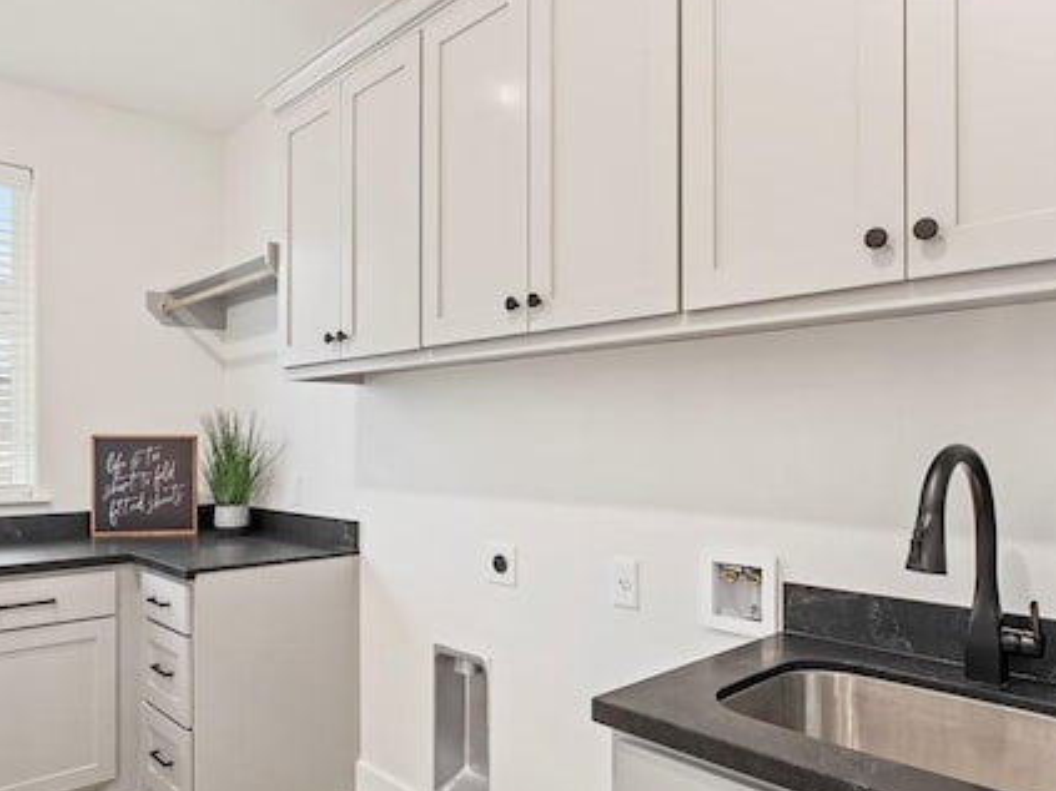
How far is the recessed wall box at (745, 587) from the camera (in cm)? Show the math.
Edges: (741, 549), (742, 636)
Actual size ≈ 18.7 cm
Size in the image = √((742 − 741)² + (636 − 549)²) = 87 px
Focal length ≈ 800 px
Distance from the camera = focal length × actual size ÷ size in the image = 800 × 18.7 ÷ 87 = 172.0 cm
